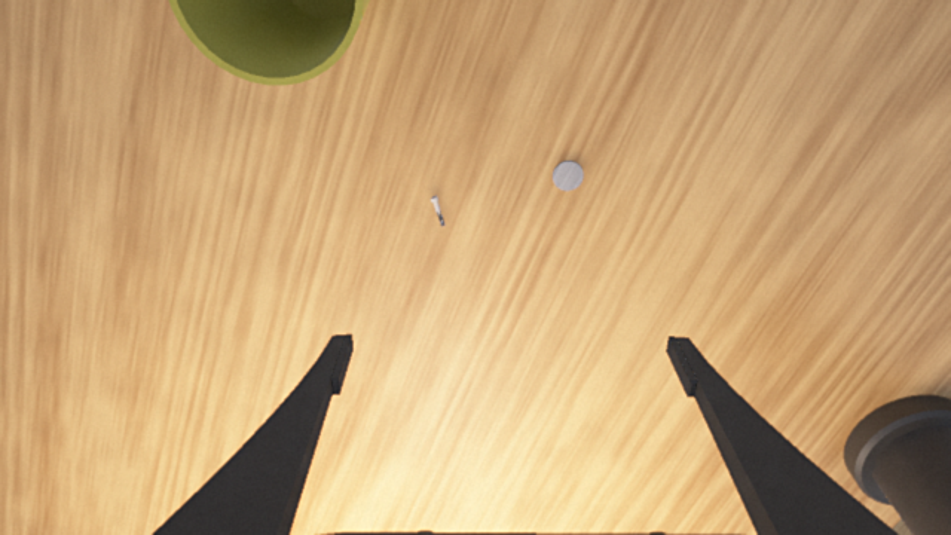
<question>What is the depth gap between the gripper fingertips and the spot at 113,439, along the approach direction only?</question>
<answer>~22.4 centimeters</answer>
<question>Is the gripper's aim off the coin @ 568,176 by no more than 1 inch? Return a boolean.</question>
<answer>false</answer>
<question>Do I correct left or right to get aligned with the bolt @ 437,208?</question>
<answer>left</answer>
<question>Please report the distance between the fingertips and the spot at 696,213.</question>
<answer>~25.4 centimeters</answer>
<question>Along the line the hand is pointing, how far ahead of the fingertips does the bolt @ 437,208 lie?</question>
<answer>~21.5 centimeters</answer>
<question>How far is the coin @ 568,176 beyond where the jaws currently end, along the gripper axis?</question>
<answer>~21.5 centimeters</answer>
